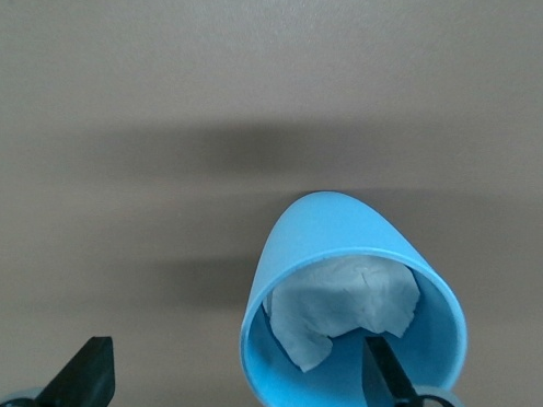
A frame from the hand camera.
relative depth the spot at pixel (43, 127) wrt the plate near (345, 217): not in frame
Euclidean the spot at pixel (481, 104)–the spot at pixel (19, 126): 9.9 in
the spot at pixel (343, 151) distance to camera: 9.2 in
paper-stuffed cup pixel: (350, 325)
